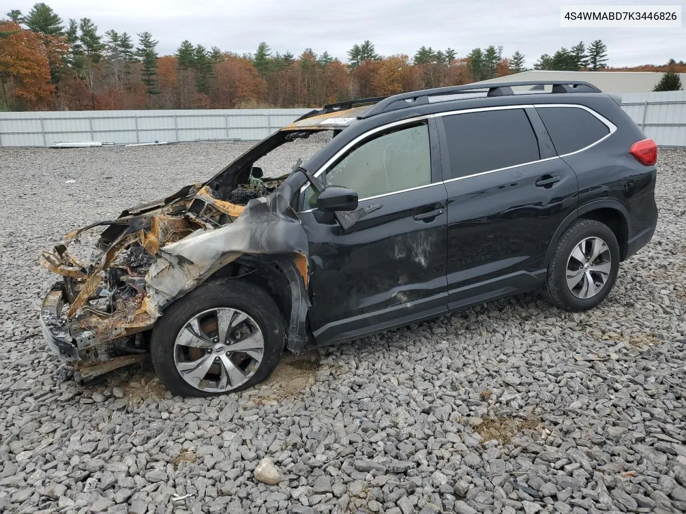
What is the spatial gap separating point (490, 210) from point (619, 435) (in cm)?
173

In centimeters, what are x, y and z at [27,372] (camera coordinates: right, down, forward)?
(-240, 88, 399)

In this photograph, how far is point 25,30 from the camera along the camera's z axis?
153ft

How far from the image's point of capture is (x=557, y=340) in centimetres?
416

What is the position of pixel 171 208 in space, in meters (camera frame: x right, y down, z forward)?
(-1.43, -0.41, 4.36)

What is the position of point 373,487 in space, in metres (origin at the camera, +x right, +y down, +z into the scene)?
(0.16, 1.19, 2.71)

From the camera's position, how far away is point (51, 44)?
48031mm

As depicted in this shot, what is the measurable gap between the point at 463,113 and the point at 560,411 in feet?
7.33

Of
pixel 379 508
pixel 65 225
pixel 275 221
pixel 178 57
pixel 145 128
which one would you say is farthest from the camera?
pixel 178 57

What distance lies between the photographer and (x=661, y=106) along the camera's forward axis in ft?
60.0

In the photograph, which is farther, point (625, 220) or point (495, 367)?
point (625, 220)

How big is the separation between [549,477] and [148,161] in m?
18.6

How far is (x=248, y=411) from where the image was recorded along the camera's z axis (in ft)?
11.0

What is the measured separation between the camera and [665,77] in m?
27.4

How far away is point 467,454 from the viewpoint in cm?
290

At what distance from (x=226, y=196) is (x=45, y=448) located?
238cm

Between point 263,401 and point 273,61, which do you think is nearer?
point 263,401

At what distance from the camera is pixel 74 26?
51125mm

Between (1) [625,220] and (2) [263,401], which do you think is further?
(1) [625,220]

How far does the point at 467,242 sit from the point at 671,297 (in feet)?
7.82

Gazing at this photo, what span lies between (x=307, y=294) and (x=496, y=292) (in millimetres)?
1560

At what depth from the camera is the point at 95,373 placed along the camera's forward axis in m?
3.48

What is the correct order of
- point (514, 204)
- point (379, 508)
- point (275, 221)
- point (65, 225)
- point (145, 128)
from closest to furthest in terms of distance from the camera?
point (379, 508) < point (275, 221) < point (514, 204) < point (65, 225) < point (145, 128)
